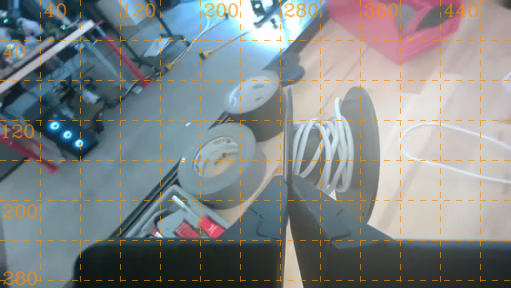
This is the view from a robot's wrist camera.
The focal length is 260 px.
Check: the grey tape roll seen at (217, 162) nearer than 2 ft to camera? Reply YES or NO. YES
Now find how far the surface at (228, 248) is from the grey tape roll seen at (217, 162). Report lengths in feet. 1.4 ft or so.
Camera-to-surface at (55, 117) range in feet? 7.4 ft from the camera.
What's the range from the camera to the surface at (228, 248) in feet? Roughly 0.1 ft.
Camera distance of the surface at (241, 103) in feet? I'd estimate 1.5 ft.
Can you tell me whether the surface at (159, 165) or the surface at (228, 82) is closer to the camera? The surface at (159, 165) is in front.
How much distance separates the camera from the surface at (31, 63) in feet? It's 7.2 ft away.
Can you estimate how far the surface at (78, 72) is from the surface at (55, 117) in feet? Best guess: 3.5 ft.
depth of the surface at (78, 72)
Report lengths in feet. The depth is 10.0 ft.
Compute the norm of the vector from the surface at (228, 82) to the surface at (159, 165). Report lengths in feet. They're about 3.1 ft apart.
